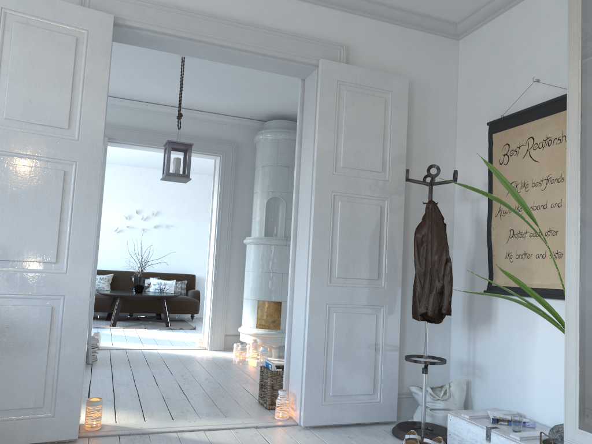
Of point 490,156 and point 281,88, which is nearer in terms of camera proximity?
point 490,156

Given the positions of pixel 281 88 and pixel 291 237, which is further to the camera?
pixel 281 88

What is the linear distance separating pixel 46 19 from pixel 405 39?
2324 millimetres

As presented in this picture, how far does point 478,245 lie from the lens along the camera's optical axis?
3.46m

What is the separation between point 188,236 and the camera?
999 cm

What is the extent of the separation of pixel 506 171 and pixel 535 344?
1059mm

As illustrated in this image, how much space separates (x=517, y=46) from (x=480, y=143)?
0.65 m

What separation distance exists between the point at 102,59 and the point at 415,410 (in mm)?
2959

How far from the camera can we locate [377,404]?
332 cm

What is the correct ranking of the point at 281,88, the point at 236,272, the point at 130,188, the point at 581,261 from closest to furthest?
the point at 581,261
the point at 281,88
the point at 236,272
the point at 130,188

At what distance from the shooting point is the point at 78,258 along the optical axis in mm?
2744

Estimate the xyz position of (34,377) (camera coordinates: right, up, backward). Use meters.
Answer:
(-1.33, -0.75, -2.62)

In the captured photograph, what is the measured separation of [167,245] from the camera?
9.84 meters

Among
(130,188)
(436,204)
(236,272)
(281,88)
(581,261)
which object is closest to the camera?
(436,204)

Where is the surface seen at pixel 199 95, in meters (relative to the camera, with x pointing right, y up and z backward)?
(-1.05, 1.47, -5.55)

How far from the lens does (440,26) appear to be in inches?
145

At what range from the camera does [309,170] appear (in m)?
3.39

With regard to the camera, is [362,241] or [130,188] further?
[130,188]

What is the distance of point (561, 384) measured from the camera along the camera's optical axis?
109 inches

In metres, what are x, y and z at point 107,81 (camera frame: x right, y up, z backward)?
(-1.05, 0.83, -2.86)

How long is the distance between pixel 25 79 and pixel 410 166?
243cm

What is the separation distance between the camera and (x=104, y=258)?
9.43m

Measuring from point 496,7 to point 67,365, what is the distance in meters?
3.41
